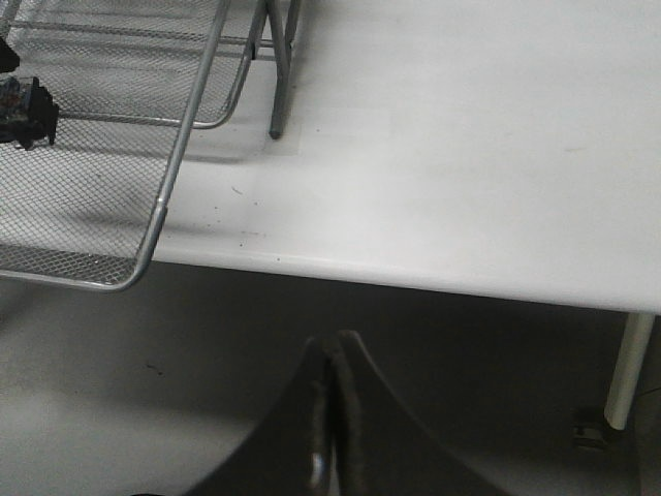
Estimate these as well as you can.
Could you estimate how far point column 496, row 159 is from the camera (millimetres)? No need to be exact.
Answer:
About 411mm from the camera.
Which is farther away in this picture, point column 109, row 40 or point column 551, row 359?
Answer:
Point column 551, row 359, by depth.
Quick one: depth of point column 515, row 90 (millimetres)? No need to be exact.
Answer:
I'd estimate 440mm.
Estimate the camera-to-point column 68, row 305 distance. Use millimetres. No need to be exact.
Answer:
Its depth is about 1229mm.
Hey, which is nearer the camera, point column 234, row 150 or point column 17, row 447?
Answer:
Point column 234, row 150 sits closer.
